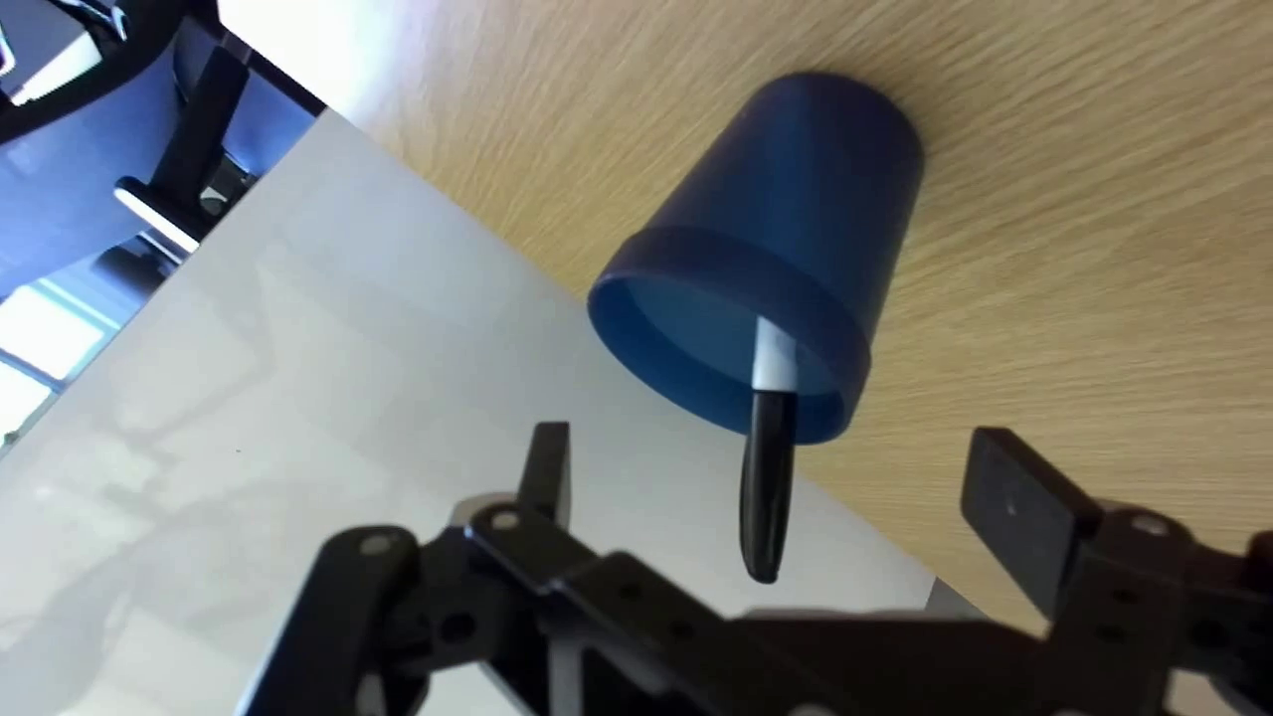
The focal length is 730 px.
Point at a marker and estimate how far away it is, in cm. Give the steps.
Pixel: (771, 439)
Endpoints: (744, 448), (793, 453)
Size in the image = √((793 − 744)² + (453 − 448)²) = 49 px
True size ≈ 1.3 cm
Distance = focal length × true size ÷ size in the image = 730 × 1.3 ÷ 49 = 19.4 cm
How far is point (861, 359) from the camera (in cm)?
16.9
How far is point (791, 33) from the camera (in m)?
0.197
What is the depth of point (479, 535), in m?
0.111
